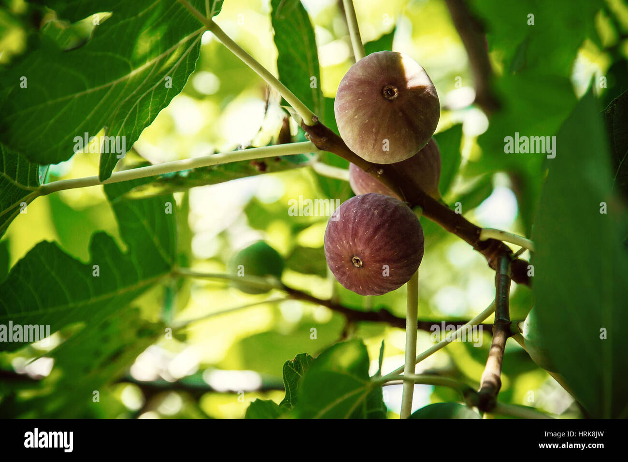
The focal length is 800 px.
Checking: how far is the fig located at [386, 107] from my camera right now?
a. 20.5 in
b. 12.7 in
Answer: b. 12.7 in
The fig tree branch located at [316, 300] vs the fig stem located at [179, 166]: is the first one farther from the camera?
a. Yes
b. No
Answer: a. Yes
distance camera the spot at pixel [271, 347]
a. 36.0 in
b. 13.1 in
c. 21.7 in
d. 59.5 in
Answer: c. 21.7 in
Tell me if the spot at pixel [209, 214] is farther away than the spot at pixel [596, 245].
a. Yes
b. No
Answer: a. Yes
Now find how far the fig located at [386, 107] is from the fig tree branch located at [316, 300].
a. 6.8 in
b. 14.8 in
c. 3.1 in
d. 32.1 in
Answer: a. 6.8 in
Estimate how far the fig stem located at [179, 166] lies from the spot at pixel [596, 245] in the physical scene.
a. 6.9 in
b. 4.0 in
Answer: a. 6.9 in
